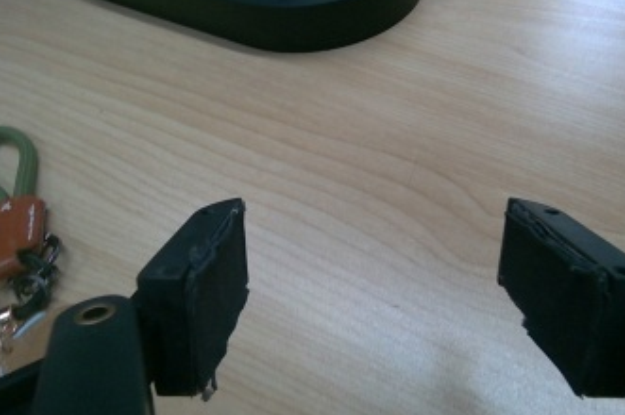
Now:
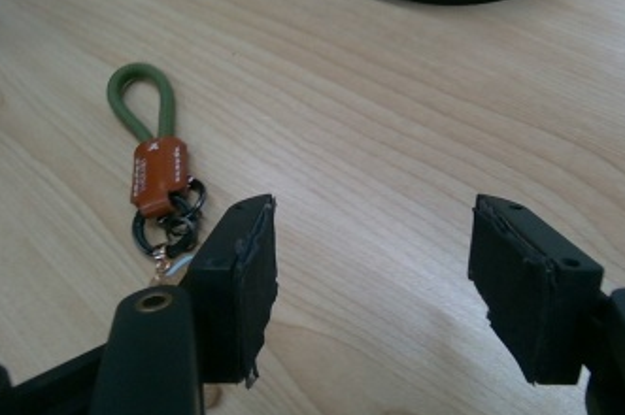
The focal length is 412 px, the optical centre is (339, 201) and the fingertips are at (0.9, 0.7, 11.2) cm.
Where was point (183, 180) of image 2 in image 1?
[37, 237]
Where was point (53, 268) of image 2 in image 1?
out of view
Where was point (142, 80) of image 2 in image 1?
[4, 143]
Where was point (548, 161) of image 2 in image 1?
[391, 180]
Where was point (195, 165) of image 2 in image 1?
[54, 221]
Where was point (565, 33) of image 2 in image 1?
[403, 68]
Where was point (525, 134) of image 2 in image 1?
[371, 159]
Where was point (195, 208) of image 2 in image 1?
[47, 264]
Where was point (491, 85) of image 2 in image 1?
[341, 118]
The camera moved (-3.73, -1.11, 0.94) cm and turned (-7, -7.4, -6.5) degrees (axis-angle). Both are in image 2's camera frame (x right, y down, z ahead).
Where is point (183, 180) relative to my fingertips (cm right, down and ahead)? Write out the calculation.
Match in image 1: (37, 237)
Lens distortion: small
Corrected for the turn = (37, 237) rotated by (7, 7.4, 6.5) degrees = (112, 157)
Shift in x = 112 - 183 = -71 px
Pixels from centre = 112 - 339 = -227 px
Depth = (focal length * move right - pixels from centre * move ahead) / shift = (412 * (-3.73) - (-227) * 0.94) / (-71) = (-1536.76 - (-213.38)) / (-71) = -1323.38 / (-71) = 18.6 cm
Right of the camera = (x - centre x) * depth / focal length = (183 - 339) * 18.6 / 412 = -7.0 cm
Down from the camera = (y - centre y) * depth / focal length = (180 - 201) * 18.6 / 412 = -0.9 cm
Offset = (right, down, depth) - fingertips = (-7.0, -0.9, 18.6) - (0.9, 0.7, 11.2) = (-7.9, -1.6, 7.4) cm
Between the fingers? no
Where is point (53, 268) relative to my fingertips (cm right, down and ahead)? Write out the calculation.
Match in image 1: out of view, so can't triangulate
Estimated depth ~ 18.2 cm
Right of the camera = (x - centre x) * depth / focal length = (53 - 339) * 18.2 / 412 = -12.6 cm
Down from the camera = (y - centre y) * depth / focal length = (268 - 201) * 18.2 / 412 = 3.0 cm
Offset = (right, down, depth) - fingertips = (-12.6, 3.0, 18.2) - (0.9, 0.7, 11.2) = (-13.5, 2.3, 7.0) cm
Between the fingers? no
